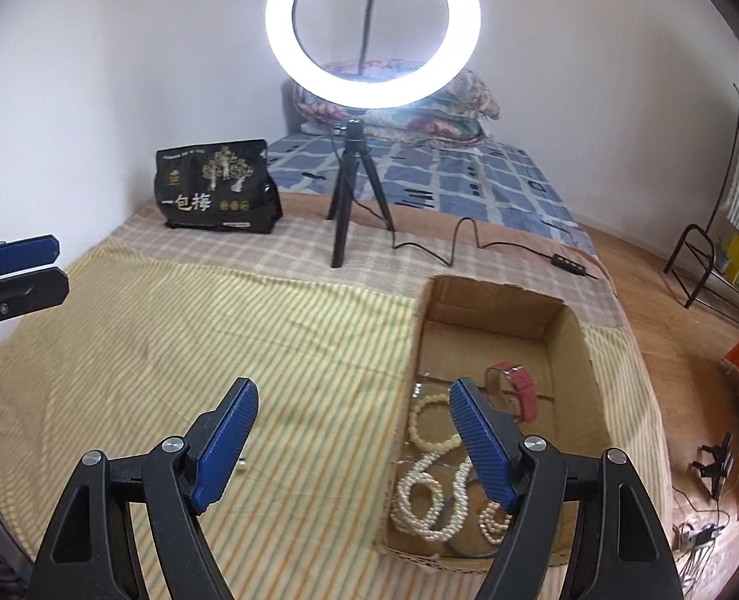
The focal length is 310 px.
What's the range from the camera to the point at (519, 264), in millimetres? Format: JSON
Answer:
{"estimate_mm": 448}
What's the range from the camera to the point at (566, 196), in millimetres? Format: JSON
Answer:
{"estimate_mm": 1381}
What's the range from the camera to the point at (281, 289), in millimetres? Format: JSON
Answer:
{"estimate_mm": 373}
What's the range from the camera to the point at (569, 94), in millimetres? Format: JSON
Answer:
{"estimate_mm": 1030}
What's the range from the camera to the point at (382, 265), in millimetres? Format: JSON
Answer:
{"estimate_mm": 423}
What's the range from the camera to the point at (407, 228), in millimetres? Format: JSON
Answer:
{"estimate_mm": 502}
